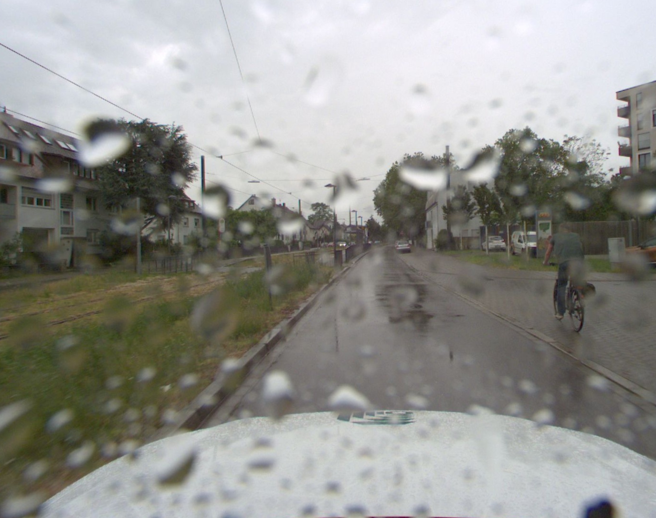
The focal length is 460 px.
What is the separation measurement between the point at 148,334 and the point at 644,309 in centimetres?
881

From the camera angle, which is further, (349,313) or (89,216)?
(89,216)

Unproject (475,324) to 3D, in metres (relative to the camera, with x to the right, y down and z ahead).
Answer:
(2.59, 1.12, 7.85)

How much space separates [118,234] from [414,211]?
45076 millimetres

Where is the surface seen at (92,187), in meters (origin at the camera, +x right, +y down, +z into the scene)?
(-19.76, -6.12, 41.21)

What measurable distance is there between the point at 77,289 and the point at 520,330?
1556 centimetres

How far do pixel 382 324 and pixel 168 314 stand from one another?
151 inches

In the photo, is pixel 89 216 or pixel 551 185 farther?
pixel 551 185

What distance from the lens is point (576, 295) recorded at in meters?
6.74

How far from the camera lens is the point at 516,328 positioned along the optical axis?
7207mm

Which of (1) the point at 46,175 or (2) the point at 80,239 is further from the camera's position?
(2) the point at 80,239

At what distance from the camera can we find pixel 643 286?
12242mm

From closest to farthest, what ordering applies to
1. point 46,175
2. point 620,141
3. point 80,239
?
point 46,175, point 80,239, point 620,141

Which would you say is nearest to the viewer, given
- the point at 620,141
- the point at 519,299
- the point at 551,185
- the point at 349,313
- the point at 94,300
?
the point at 349,313

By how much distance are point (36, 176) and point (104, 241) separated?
8436 mm

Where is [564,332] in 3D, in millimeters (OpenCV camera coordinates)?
(3436, 1046, 6438)

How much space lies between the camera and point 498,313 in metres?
8.96

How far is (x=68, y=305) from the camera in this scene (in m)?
13.7

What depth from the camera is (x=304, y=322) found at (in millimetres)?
8725

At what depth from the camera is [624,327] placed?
6937mm

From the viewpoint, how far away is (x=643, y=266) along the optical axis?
17.1 metres

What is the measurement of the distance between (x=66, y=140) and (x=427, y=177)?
47768 millimetres

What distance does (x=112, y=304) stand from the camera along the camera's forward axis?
1338cm
